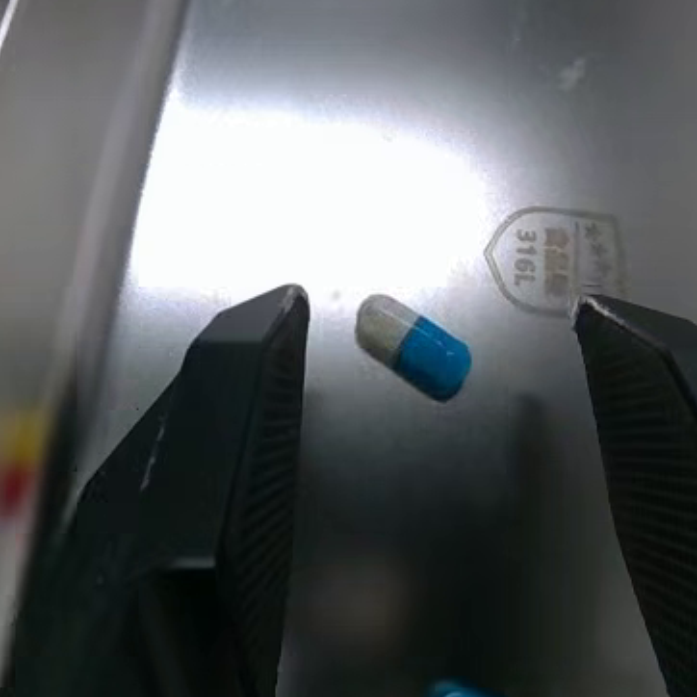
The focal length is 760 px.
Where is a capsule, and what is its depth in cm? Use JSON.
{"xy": [405, 341], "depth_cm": 11.3}
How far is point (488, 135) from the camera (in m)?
0.13
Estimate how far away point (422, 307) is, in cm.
11.8
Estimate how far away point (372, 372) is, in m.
0.11
